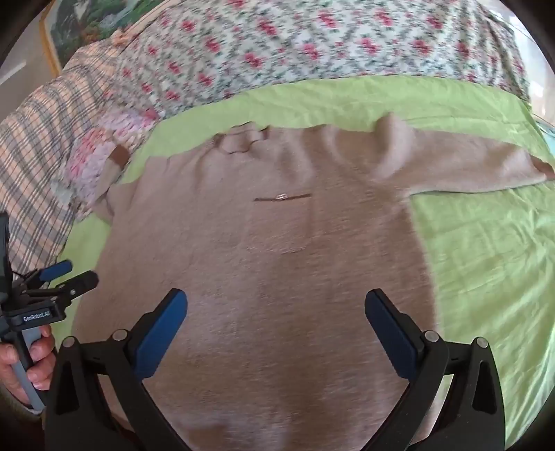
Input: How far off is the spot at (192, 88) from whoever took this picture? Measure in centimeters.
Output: I'd say 51.4 centimeters.
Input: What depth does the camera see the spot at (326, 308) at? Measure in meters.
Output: Maybe 0.187 meters.
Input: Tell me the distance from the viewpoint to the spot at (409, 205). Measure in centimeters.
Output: Roughly 22.8 centimeters.
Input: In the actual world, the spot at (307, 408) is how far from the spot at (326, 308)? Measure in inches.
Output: 3.8 inches
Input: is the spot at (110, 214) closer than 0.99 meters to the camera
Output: Yes.
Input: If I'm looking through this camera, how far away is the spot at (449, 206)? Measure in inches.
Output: 8.1 inches, roughly.
